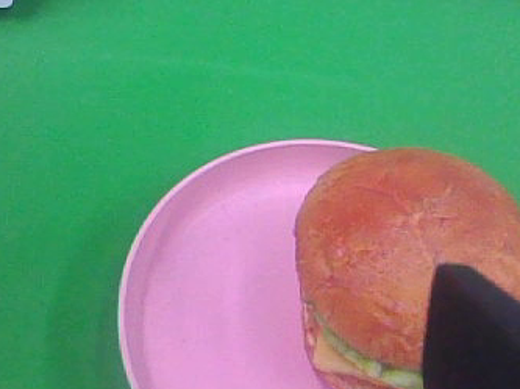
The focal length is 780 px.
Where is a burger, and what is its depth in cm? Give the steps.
Location: (411, 261)
Edge pixels: (308, 352), (512, 198)
Apparent span = sqrt((512 - 308)**2 + (352 - 198)**2) = 256 px
Real span ~ 11.1 cm
Depth = focal length * real span / apparent span = 780 * 11.1 / 256 = 33.8 cm
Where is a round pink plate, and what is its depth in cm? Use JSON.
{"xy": [224, 356], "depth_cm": 36.9}
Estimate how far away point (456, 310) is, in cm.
10.8
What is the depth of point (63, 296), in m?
0.395
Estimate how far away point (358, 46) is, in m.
0.545
